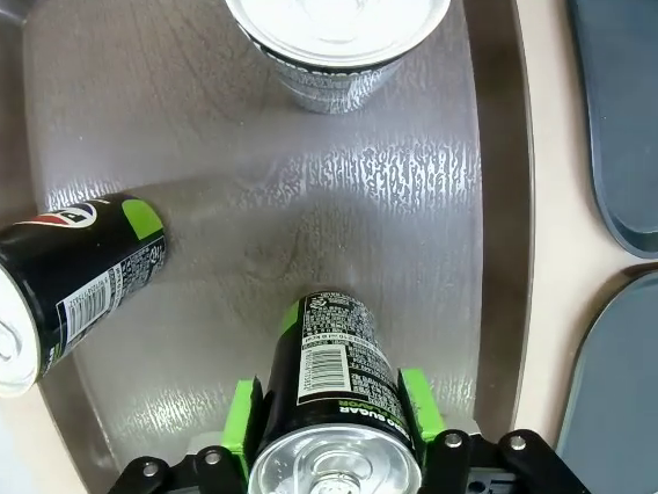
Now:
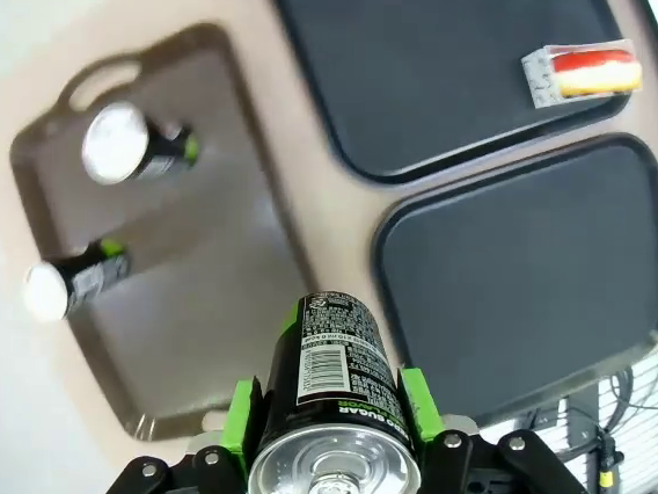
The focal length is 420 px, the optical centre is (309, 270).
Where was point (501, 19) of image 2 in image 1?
out of view
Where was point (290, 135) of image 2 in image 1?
[536, 119]
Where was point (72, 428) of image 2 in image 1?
[4, 463]
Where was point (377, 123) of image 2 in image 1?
[639, 154]
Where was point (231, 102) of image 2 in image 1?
[460, 24]
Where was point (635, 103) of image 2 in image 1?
out of view
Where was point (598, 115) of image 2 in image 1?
out of view
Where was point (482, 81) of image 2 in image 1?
out of view
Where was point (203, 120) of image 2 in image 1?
hidden
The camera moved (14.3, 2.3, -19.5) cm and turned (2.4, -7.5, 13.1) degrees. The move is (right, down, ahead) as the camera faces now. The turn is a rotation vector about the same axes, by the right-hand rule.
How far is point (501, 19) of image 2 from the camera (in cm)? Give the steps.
Same point in image 1: out of view, so can't triangulate
Estimated depth ≈ 32.4 cm
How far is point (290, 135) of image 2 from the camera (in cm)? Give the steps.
Same point in image 1: (536, 119)
Lens distortion: too large to triangulate
Estimated depth ≈ 37.6 cm
